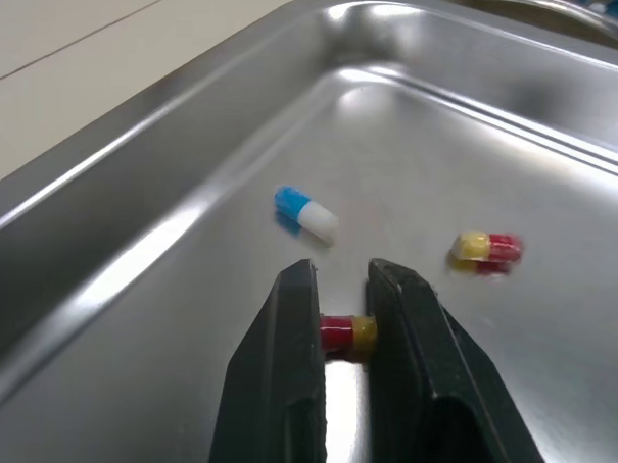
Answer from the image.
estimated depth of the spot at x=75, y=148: 0.095m
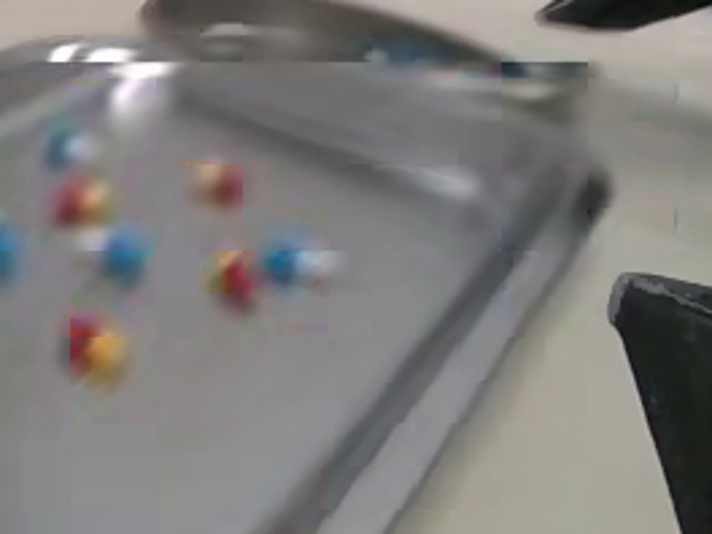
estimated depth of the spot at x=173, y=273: 0.297m
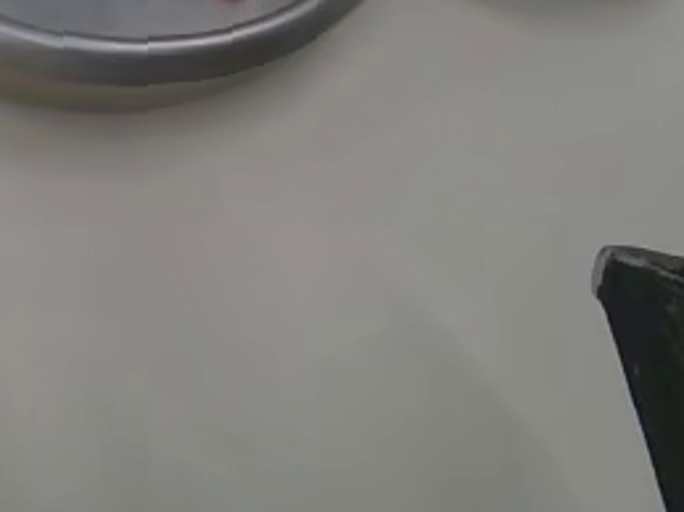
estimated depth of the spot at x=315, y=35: 0.167m
